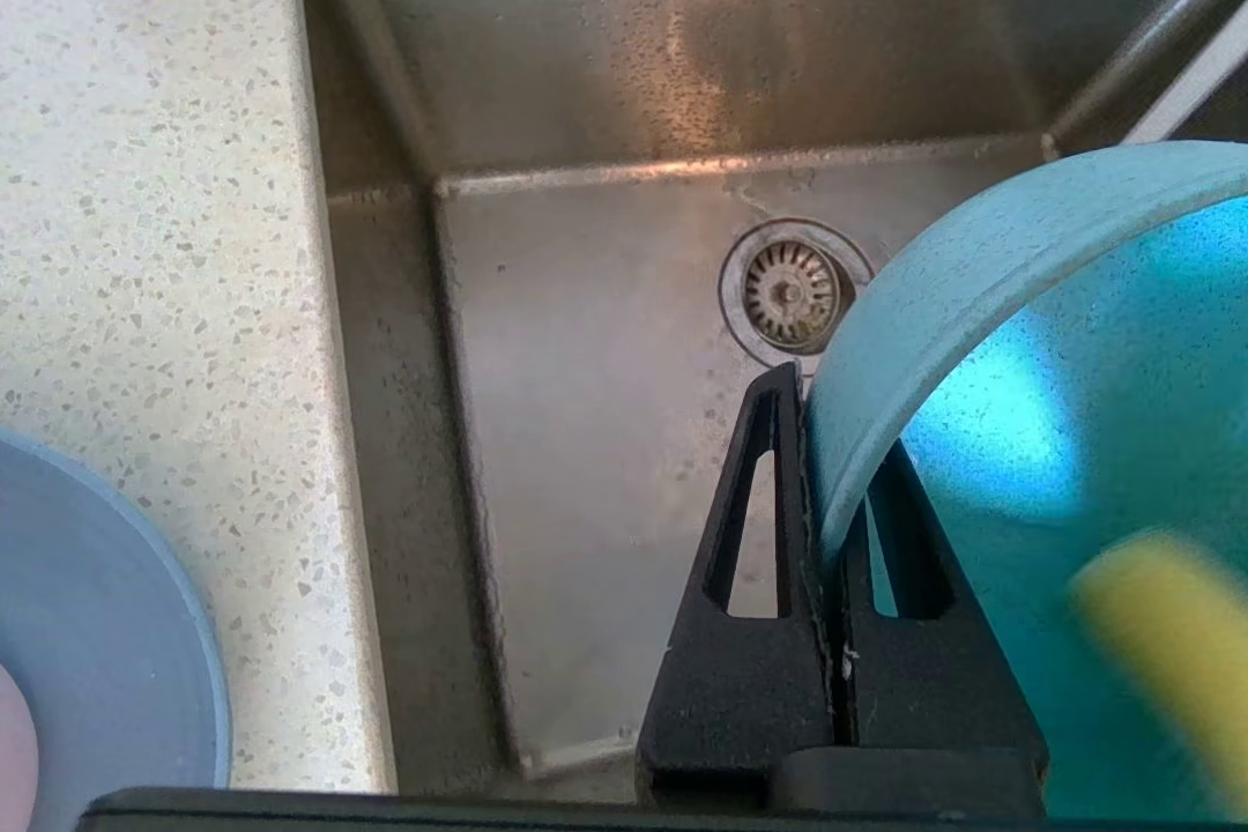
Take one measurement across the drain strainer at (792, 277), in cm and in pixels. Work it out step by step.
Real span ≈ 9.9 cm
Edge pixels: (748, 350), (824, 226)
Span in pixels = √((824 − 748)² + (350 − 226)²) = 145 px
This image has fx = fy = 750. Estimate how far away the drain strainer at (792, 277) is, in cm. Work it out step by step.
Distance = focal length × real span / span in pixels = 750 × 9.9 / 145 = 51.2 cm
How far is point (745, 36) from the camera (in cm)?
37.8
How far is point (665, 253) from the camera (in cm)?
48.2
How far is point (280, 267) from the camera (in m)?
0.245
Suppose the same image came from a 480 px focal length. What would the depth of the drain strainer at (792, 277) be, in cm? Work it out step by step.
Distance = focal length × real span / span in pixels = 480 × 9.9 / 145 = 32.8 cm
